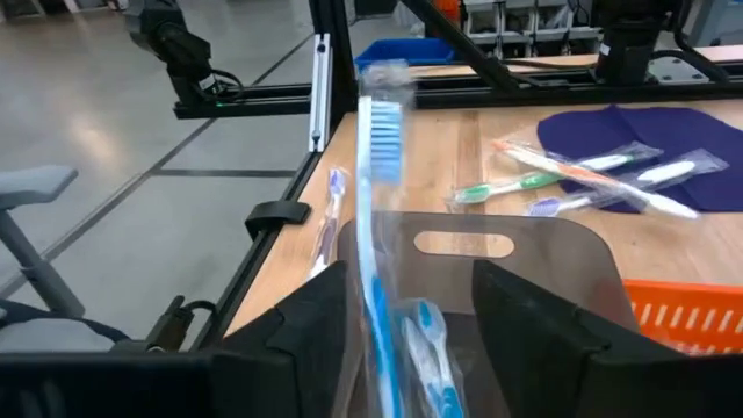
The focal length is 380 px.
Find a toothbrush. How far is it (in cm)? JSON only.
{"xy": [574, 172], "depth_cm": 34.3}
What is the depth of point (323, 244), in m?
0.32
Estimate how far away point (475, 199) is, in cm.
35.0
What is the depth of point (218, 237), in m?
1.65
